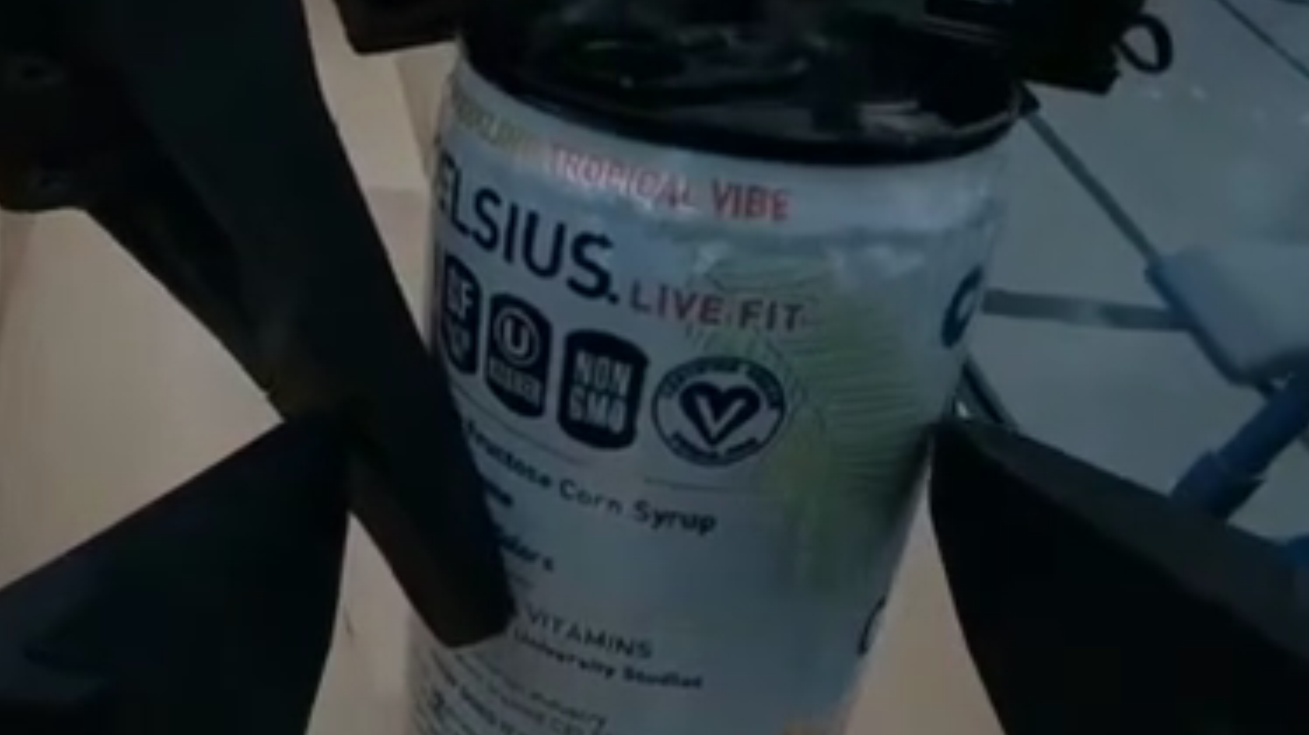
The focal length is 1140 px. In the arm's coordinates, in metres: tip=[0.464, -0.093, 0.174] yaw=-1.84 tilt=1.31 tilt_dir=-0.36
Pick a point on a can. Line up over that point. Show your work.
Can: pixel (719, 162)
Where the gripper would land: (672, 477)
Error right in the picture ~ -0.007 m, after correcting for the viewing angle (in raw pixels, the point is right of the landing spot)
Error up in the picture ~ 0.004 m
Picture right, in the arm's axes = (cos(yaw), sin(yaw)) = (cos(-1.84), sin(-1.84)) = (-0.266, -0.964)
Picture up, in the arm's axes = (-sin(yaw), cos(yaw)) = (0.964, -0.266)
Move = error right * picture right + error up * picture up = -0.007 * (-0.266, -0.964) + 0.004 * (0.964, -0.266) = (0.006, 0.006) m
New position = tip + move = (0.464, -0.093) + (0.006, 0.006) = (0.470, -0.087) m
Length of the move = sqrt(0.006**2 + 0.006**2) = 0.008 m
Lined up to begin with (within 0.02 m)? 0.008 < 0.02, so yes
